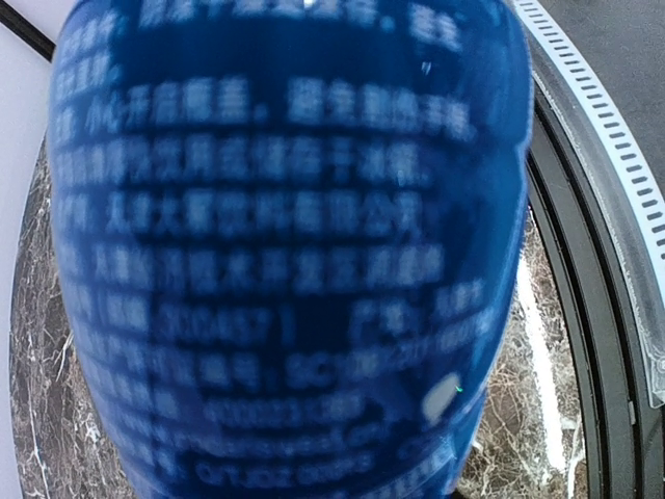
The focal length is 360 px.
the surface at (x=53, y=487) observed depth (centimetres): 30
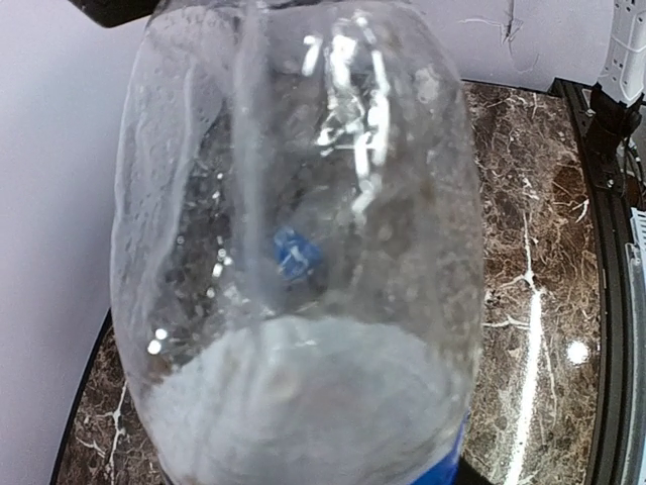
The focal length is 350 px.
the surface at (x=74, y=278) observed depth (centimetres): 44
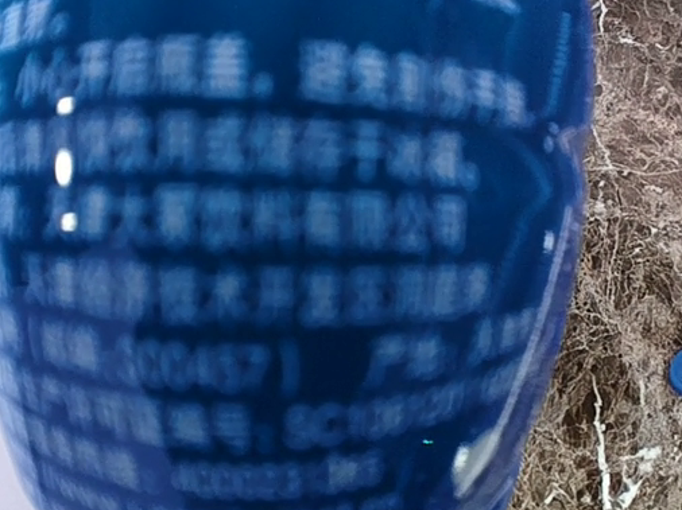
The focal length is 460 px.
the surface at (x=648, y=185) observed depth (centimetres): 31
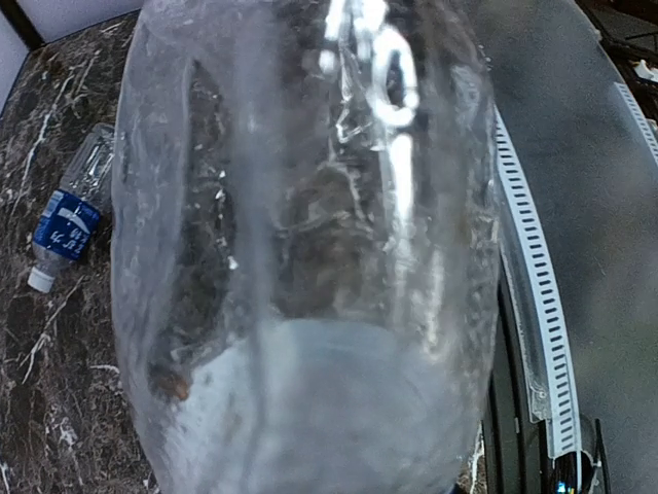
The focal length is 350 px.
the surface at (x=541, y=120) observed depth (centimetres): 42
